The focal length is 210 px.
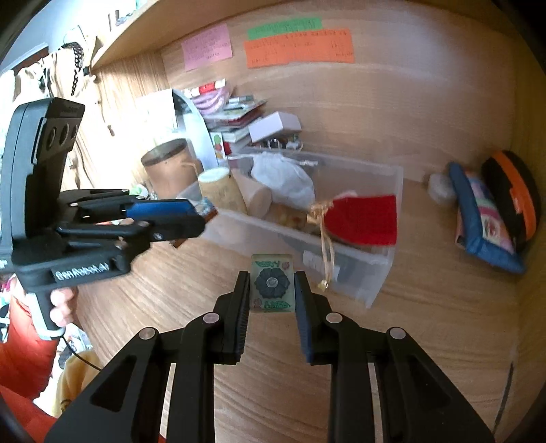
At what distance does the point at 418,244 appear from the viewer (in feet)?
0.768

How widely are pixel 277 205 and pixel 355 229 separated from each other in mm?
171

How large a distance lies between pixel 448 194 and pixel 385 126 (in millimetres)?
162

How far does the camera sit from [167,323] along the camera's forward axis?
20.2 cm

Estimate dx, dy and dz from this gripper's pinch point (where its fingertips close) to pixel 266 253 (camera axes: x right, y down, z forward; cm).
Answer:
(-0.7, -0.7, 10.4)

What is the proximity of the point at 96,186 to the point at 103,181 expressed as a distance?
0.076 ft

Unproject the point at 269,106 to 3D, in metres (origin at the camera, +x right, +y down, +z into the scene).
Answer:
(-0.005, -0.243, 0.375)

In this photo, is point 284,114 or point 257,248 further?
point 284,114

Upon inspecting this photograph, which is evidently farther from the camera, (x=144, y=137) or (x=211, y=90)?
(x=144, y=137)

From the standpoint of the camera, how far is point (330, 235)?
17.3 centimetres

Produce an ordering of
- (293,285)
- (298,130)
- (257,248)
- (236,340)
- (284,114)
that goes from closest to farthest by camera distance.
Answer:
(236,340) → (293,285) → (257,248) → (284,114) → (298,130)

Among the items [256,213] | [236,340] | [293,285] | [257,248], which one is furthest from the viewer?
[256,213]

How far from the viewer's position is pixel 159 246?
0.303 metres

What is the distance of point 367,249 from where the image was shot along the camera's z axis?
156mm

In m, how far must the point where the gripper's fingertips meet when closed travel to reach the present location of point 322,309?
0.050

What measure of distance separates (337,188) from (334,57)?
0.231 metres

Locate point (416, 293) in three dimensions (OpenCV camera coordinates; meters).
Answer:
(0.163, 0.075, 0.186)

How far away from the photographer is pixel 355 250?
15.3cm

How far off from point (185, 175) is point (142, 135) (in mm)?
240

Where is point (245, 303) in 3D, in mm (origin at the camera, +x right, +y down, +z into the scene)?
(-12, 35, 92)

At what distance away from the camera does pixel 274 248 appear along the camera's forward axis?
0.706 feet

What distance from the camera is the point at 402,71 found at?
0.709 feet

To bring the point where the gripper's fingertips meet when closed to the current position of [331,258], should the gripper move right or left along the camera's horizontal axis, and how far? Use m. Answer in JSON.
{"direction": "right", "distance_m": 0.046}

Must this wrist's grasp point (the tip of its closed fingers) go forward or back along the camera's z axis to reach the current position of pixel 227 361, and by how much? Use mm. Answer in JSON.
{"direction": "back", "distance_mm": 66}

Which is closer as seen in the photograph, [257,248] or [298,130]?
[257,248]

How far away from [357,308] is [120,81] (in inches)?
24.22

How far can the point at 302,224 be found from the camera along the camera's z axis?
282mm
